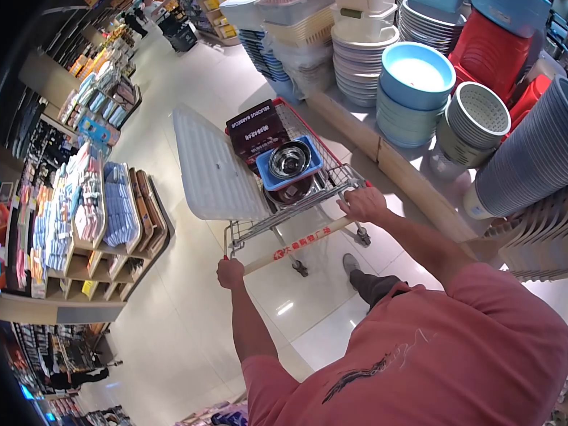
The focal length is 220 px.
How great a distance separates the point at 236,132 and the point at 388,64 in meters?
0.735

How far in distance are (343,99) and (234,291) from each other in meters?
1.263

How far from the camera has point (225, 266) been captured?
24.62 inches

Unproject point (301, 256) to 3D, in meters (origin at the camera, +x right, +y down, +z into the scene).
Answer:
(0.122, 0.301, 1.533)

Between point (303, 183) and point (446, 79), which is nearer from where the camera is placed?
point (446, 79)

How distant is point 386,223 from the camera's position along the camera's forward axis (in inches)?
18.64

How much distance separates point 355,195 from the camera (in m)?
0.549

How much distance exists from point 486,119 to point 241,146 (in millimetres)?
1130

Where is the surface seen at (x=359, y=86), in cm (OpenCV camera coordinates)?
(41.6, -74.3, 108.4)

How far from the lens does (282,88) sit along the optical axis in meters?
1.676

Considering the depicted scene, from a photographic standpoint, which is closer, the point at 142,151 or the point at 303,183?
the point at 303,183

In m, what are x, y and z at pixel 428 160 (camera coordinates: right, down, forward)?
(0.783, -0.301, 1.008)

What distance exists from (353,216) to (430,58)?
31.39 inches

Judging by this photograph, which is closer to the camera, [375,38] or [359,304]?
[375,38]

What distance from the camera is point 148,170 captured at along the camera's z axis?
8.286ft

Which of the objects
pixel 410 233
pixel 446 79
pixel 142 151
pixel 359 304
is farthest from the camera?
pixel 142 151

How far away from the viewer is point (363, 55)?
817 millimetres

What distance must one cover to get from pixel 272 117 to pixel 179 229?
150.4cm

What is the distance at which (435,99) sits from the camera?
2.176 feet

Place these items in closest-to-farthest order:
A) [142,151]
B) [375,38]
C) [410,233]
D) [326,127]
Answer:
1. [410,233]
2. [375,38]
3. [326,127]
4. [142,151]

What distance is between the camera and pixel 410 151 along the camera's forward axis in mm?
1060

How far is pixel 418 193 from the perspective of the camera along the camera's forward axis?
3.913 feet

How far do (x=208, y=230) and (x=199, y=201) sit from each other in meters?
1.312
